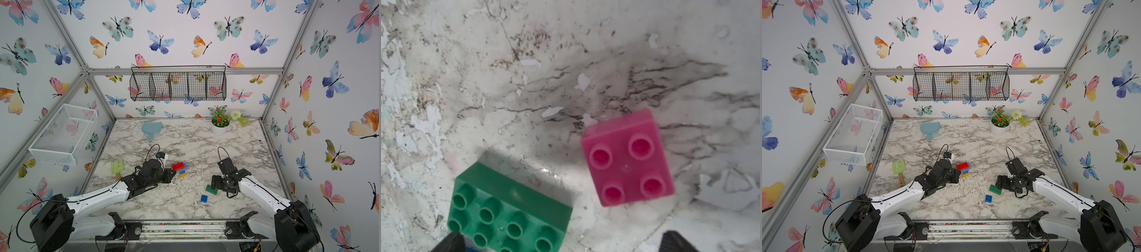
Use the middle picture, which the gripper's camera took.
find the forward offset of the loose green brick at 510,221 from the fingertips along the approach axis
1.8 cm.
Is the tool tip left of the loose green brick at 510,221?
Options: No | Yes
No
